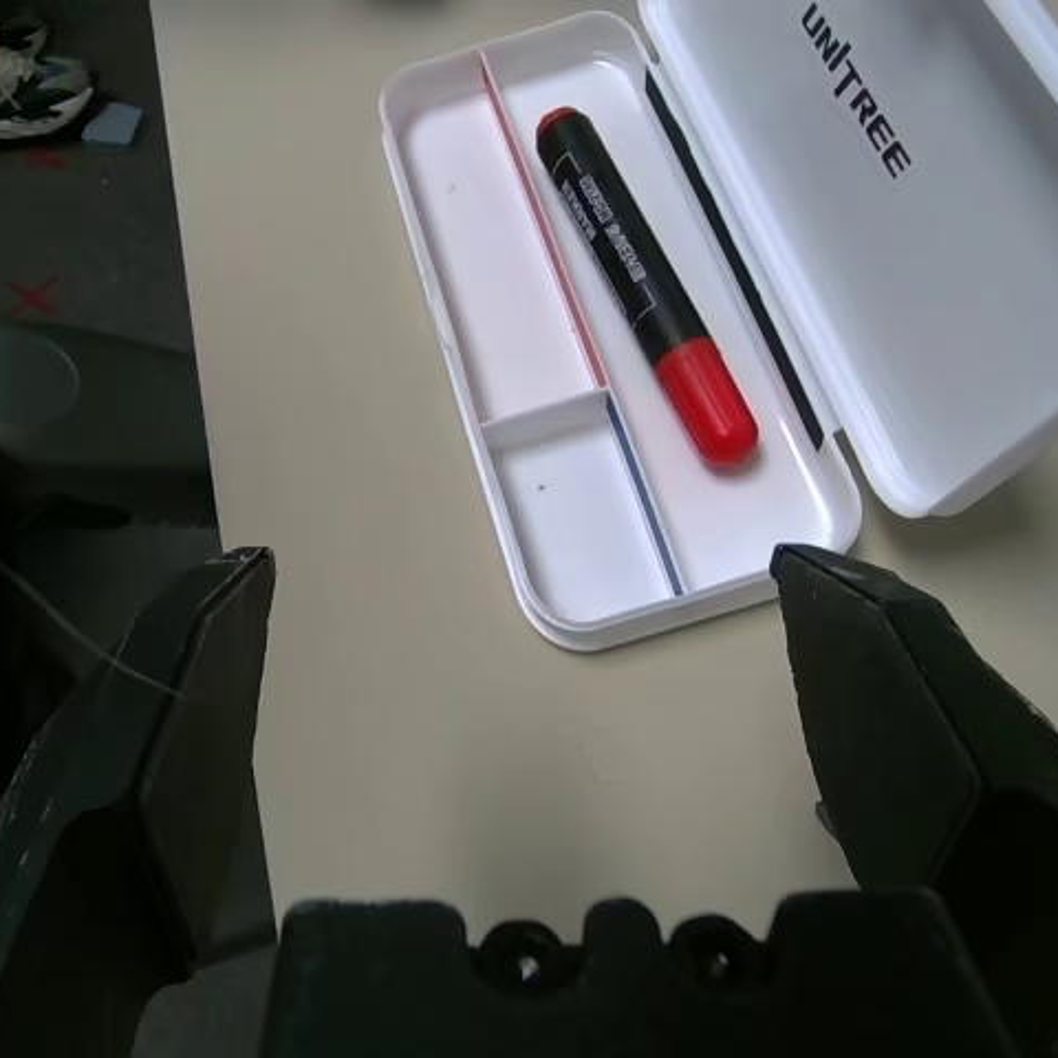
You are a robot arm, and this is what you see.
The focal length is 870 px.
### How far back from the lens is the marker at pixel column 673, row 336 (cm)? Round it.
Close to 23 cm.

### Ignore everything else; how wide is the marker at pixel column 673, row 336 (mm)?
That'd be about 16 mm.

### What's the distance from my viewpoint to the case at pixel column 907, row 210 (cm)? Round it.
The camera is 19 cm from the case at pixel column 907, row 210.

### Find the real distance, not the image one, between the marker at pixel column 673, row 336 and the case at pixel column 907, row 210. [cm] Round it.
Around 6 cm, point to point.

